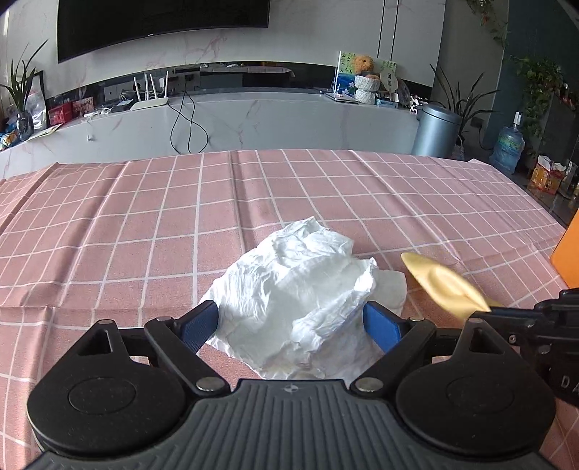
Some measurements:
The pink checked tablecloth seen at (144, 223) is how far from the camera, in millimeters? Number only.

224

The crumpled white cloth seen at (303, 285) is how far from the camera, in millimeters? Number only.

156

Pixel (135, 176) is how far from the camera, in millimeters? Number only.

294

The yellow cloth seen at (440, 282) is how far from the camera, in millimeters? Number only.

155

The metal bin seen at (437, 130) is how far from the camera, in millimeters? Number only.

1200

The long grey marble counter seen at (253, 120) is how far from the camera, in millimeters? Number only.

1192

